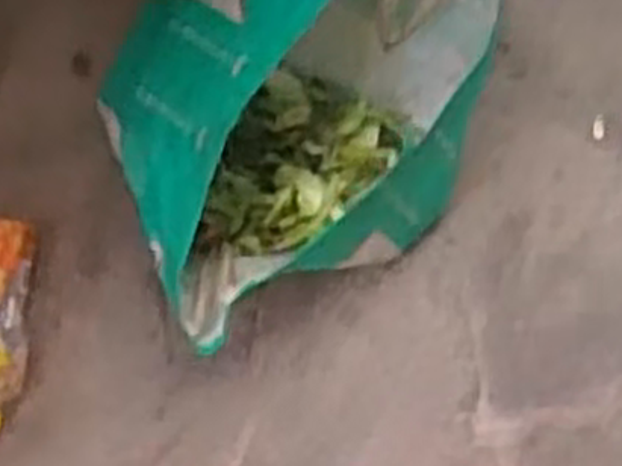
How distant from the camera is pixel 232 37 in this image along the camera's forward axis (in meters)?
1.137

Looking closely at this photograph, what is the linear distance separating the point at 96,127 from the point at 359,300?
0.340 metres

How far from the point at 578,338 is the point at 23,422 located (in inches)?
24.76

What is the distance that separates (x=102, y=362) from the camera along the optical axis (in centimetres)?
123.3

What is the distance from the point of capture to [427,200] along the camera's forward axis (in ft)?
4.015

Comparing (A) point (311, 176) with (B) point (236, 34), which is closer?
(B) point (236, 34)

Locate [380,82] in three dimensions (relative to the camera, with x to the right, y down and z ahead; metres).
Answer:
(0.072, -0.159, 1.304)

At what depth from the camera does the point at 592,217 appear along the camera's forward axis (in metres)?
1.398

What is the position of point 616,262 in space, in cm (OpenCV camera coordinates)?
(34.7, 3.6, 139.6)

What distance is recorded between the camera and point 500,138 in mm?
1388

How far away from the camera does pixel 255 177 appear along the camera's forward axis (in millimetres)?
1270

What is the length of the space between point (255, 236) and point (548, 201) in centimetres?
35.1

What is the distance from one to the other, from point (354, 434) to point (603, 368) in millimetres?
301

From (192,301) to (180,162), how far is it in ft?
0.428

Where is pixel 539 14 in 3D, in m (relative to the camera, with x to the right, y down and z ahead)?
(0.259, -0.247, 1.422)

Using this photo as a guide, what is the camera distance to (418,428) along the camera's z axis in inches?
51.26

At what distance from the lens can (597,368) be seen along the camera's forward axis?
54.06 inches

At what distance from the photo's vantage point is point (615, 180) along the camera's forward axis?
4.631 ft

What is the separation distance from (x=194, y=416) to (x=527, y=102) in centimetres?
52.2
